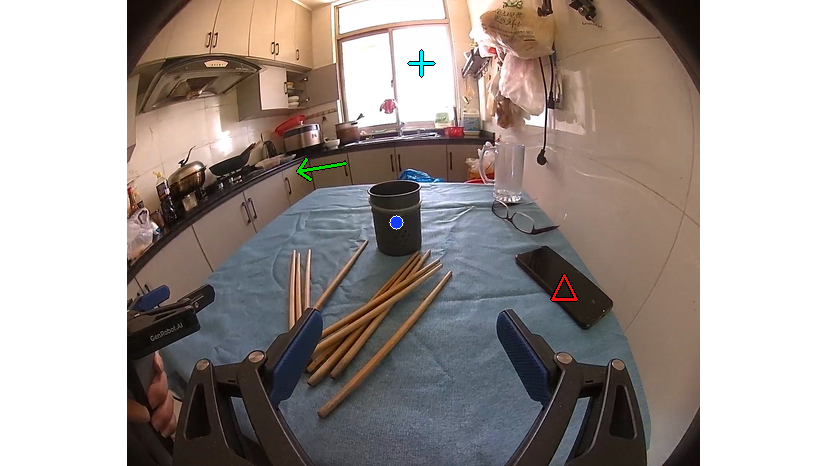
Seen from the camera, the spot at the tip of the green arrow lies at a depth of 143.4 cm.
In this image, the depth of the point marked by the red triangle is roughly 23.8 cm.
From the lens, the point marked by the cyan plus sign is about 154.0 cm away.
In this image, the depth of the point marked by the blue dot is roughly 31.4 cm.
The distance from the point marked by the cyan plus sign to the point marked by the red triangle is 221.8 cm.
